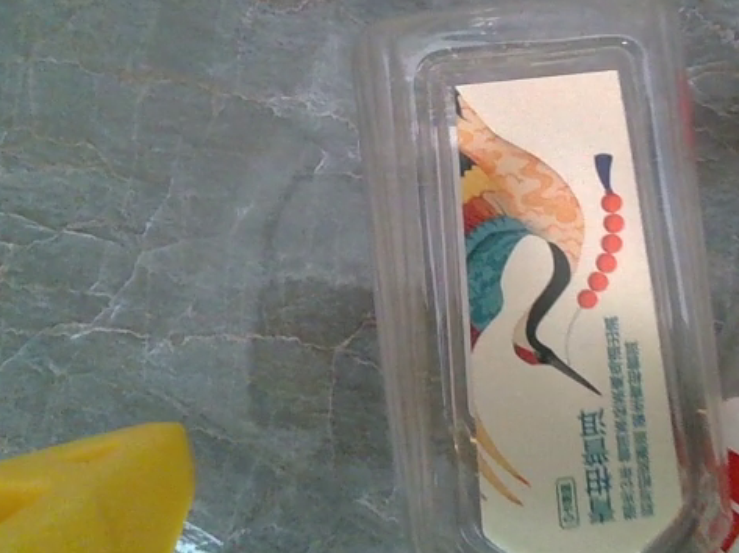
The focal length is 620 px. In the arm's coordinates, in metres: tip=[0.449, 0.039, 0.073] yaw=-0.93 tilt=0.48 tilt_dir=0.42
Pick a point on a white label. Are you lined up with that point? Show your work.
White label: at (569, 397)
Where the gripper would land: (469, 434)
Offset right in the image ~ 0.014 m
Offset up in the image ~ 0.006 m
Image right, in the arm's axes = (cos(yaw), sin(yaw)) = (cos(-0.93), sin(-0.93)) = (0.598, -0.802)
Image up, in the arm's axes = (-sin(yaw), cos(yaw)) = (0.802, 0.598)
Move = offset right * image right + offset up * image up = 0.014 * (0.598, -0.802) + 0.006 * (0.802, 0.598) = (0.013, -0.008) m
New position = tip + move = (0.449, 0.039) + (0.013, -0.008) = (0.462, 0.031) m
Distance to move = sqrt(0.013**2 + (-0.008)**2) = 0.015 m
Lined up (within 0.02 m)? 0.015 < 0.02, so yes
